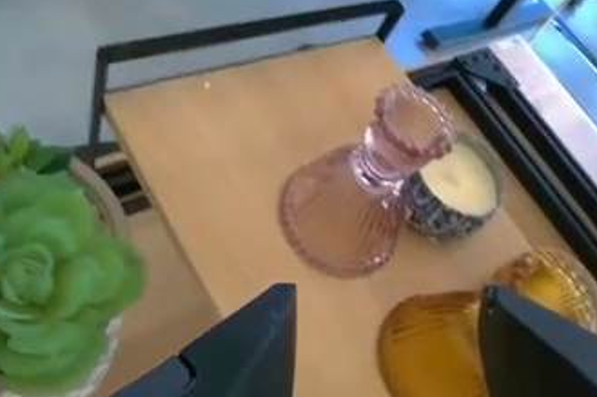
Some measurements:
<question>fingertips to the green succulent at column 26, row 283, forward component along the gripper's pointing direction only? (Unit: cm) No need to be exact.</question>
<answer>Close to 12cm.</answer>
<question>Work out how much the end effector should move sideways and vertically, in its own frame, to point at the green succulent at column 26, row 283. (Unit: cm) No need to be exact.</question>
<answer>Move the gripper 14cm to the left and 6cm down.</answer>
